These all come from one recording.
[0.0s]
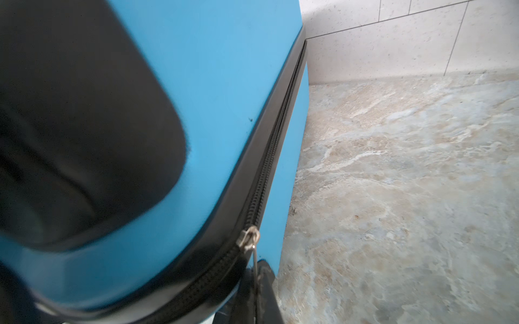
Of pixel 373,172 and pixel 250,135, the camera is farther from pixel 373,172.
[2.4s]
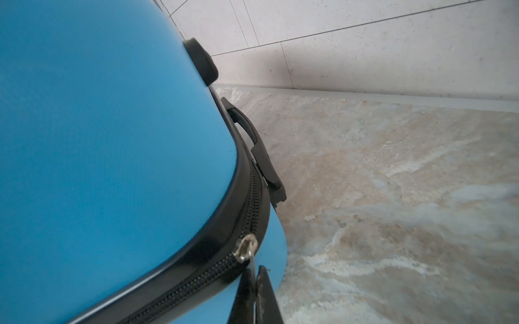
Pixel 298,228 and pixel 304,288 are 0.052 meters apart.
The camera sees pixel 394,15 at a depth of 0.202 meters.
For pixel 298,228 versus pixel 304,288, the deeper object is pixel 298,228.
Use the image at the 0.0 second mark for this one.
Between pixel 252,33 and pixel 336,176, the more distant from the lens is pixel 336,176.
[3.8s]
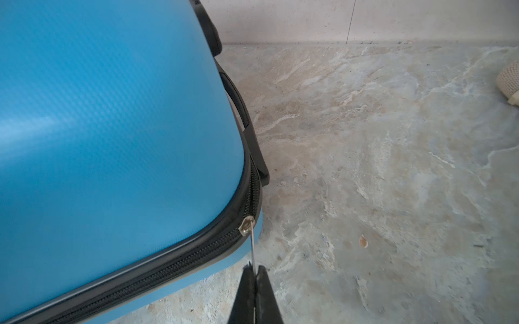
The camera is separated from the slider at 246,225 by 0.119 meters.
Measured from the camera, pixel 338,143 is 0.243 meters away.
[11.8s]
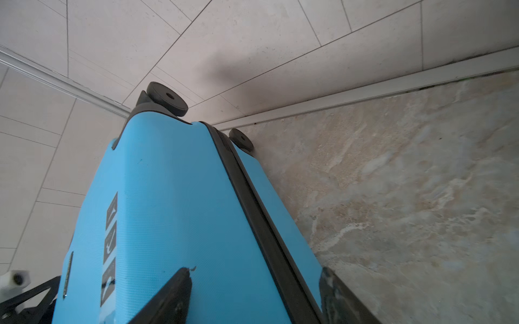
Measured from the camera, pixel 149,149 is 0.156 meters away.
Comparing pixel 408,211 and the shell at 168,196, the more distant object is pixel 408,211.
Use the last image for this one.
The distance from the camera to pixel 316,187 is 0.274 meters.
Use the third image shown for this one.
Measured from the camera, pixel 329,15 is 0.326 meters away.
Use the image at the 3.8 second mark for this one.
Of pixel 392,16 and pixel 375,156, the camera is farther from pixel 392,16.
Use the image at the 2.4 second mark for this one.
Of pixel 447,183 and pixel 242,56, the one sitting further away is pixel 242,56.
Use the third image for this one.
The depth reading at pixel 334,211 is 0.207 meters.
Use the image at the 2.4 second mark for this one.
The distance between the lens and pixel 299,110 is 0.305 meters.
